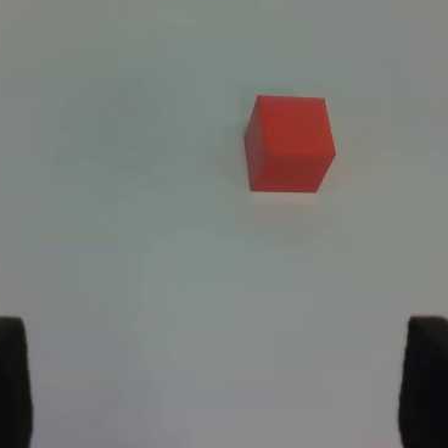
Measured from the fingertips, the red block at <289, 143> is 26.2 cm away.
